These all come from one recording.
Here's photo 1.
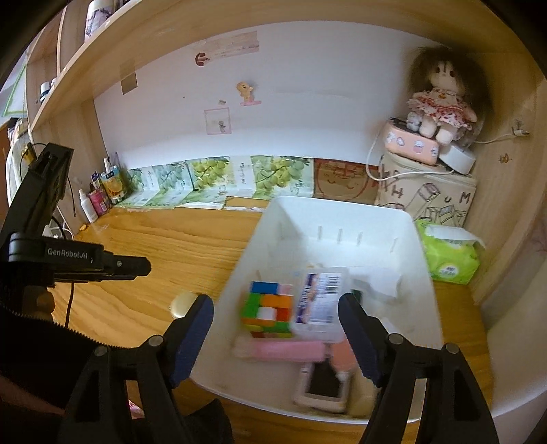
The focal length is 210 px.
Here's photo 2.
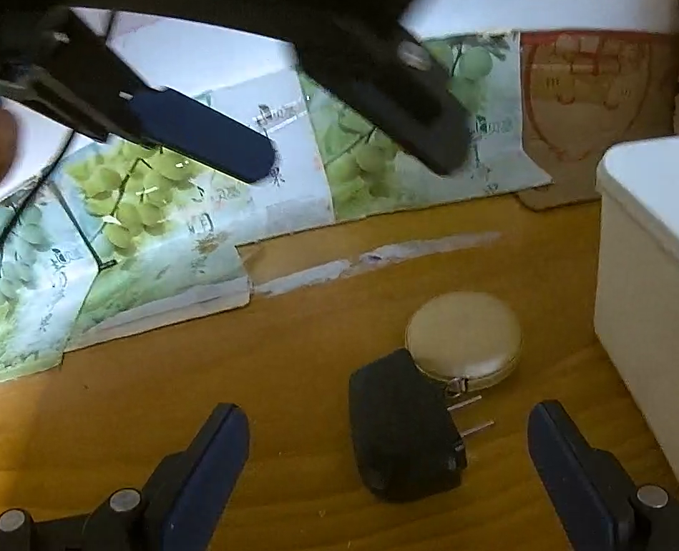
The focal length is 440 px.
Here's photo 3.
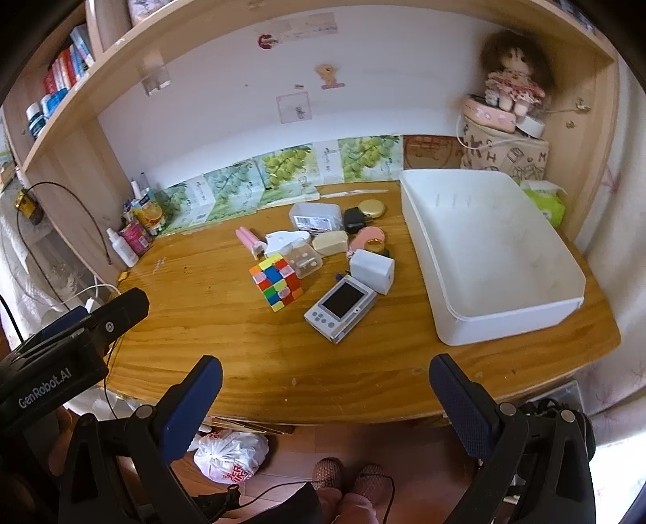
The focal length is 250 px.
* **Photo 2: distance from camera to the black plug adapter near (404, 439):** 144 millimetres
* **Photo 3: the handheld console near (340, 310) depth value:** 322 millimetres
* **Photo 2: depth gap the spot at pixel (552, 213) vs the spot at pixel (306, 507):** 97 millimetres
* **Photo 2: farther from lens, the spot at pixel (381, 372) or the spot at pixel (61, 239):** the spot at pixel (61, 239)
